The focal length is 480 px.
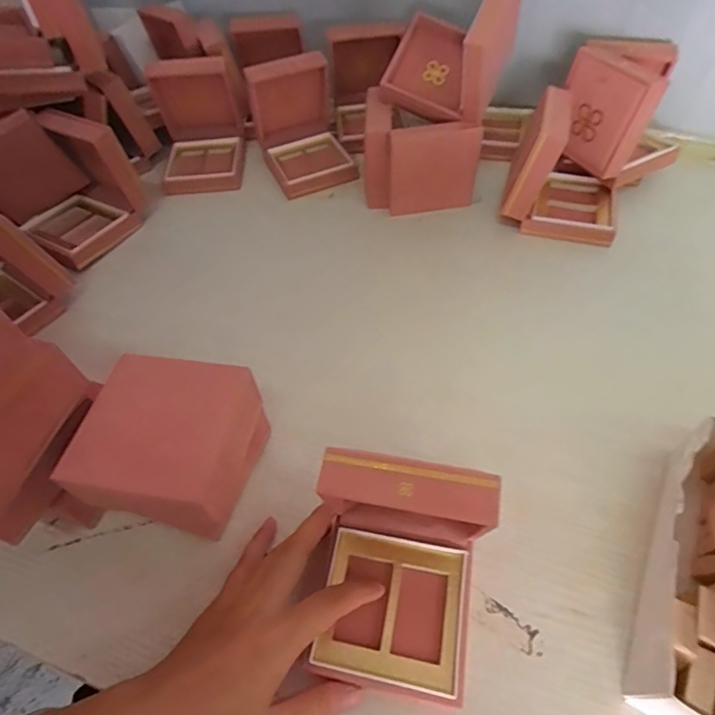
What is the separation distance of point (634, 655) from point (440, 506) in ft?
0.527

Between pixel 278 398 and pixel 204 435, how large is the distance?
130 millimetres

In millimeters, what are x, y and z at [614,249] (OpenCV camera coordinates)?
(263, -111, 491)

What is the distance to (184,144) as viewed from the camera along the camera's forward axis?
1.877ft

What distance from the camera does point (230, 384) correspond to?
0.295 m

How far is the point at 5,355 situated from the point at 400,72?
425 mm

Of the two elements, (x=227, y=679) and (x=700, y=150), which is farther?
(x=700, y=150)

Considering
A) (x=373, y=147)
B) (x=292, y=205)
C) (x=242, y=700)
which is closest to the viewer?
(x=242, y=700)

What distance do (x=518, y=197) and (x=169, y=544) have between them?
424 mm

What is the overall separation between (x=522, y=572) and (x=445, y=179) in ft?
1.225

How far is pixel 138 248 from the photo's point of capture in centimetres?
50.7

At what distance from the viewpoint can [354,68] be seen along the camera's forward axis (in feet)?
1.953

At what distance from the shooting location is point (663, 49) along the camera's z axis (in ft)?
1.640

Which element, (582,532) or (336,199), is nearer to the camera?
(582,532)

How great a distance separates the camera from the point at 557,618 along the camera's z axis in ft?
0.955

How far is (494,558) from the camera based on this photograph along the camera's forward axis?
1.020 ft

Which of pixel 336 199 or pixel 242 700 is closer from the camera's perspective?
pixel 242 700

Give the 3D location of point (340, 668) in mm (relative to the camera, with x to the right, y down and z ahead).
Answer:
(-10, 174, 269)

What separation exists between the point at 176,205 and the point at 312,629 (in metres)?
0.457

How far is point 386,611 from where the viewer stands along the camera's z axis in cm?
28.7

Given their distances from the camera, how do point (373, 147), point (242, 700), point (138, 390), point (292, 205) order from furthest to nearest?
point (292, 205), point (373, 147), point (138, 390), point (242, 700)

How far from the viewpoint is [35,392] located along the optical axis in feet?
0.821

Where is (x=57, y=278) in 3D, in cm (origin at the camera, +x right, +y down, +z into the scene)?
(-31.0, -8.1, 49.5)
